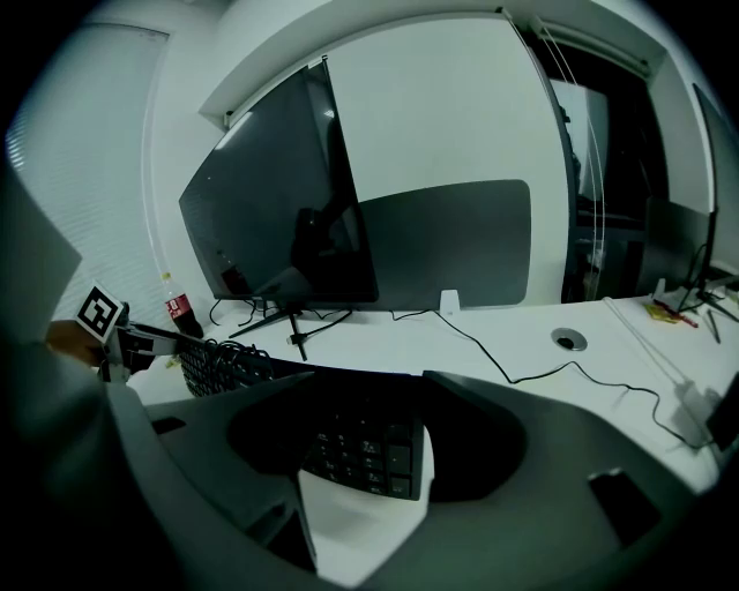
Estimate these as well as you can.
The distance from the camera to point 350,361 is 0.290 meters.
Seen from the camera, point 285,264 lies at a depth of 0.300 meters.
Measured from the camera, point 469,306 is 0.341 meters away.
Seen from the camera, of point 370,304 and point 211,301 the further one is point 211,301.
Relative to the camera, point 334,223 sits at a depth of 0.231 meters.
The depth of point 449,161 is 0.250 meters.
